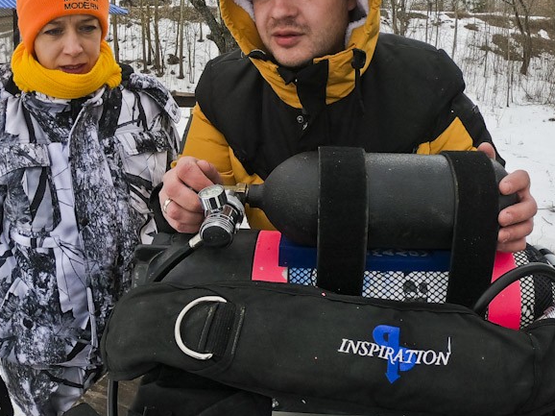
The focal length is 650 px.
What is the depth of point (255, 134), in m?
1.203
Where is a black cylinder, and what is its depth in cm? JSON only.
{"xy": [391, 200], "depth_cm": 77.0}
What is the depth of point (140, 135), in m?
1.505
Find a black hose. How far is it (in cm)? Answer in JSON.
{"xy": [516, 278], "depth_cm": 75.4}
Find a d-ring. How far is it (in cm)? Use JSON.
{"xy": [180, 319], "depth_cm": 72.7}
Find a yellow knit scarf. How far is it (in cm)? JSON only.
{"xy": [61, 79], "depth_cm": 139.1}
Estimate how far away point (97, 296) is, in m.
1.417
